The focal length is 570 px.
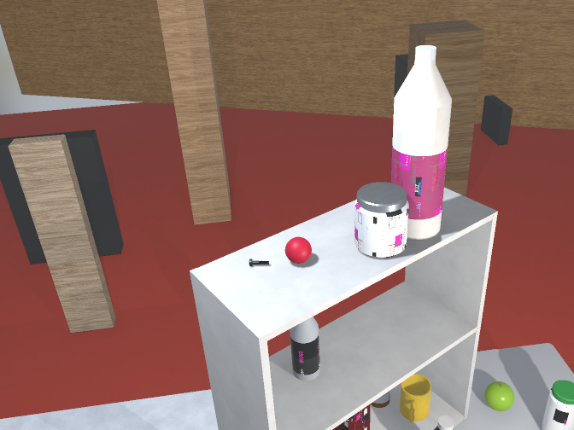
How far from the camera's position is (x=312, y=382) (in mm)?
1044

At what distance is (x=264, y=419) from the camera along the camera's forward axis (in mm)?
860

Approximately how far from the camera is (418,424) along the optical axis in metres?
1.268

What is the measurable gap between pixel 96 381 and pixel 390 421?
1486mm

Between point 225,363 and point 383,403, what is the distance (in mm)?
541

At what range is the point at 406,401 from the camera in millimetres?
1258

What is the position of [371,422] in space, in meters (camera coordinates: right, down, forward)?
(0.192, 0.474, 1.281)

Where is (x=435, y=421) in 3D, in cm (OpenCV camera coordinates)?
(33.6, 47.0, 127.0)

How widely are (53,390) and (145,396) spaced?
1.278 feet

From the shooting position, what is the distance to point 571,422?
1.179 m

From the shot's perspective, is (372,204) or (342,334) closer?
(372,204)

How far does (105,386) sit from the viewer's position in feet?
7.588

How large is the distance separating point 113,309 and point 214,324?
74.70 inches

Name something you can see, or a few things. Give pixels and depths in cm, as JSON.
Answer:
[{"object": "bottle", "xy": [422, 142], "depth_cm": 86.0}, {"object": "ball", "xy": [298, 250], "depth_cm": 88.5}, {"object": "mug", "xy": [413, 403], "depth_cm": 123.0}]

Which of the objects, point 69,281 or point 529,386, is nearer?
point 529,386

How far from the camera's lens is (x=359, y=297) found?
2.699m

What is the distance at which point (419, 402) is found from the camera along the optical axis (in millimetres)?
1244
